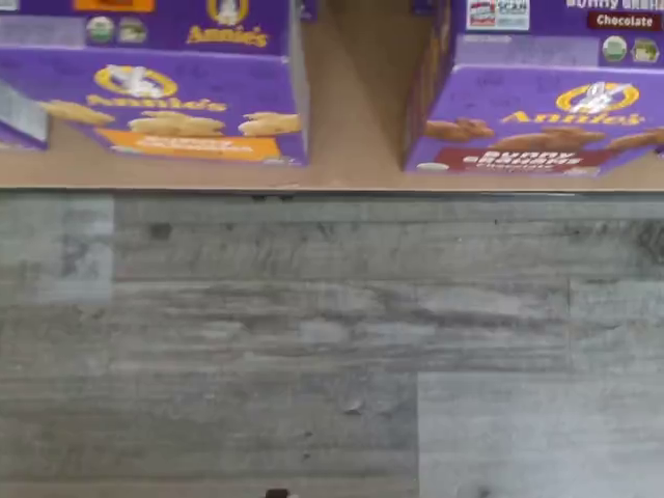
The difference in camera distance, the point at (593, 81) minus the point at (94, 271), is -253 mm.
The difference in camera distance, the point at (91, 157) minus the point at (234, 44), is 199 mm.
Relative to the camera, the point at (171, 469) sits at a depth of 502 mm.
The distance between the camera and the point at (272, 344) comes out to 509 mm.
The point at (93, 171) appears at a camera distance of 449 mm.
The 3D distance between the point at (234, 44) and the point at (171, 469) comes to 368 mm.
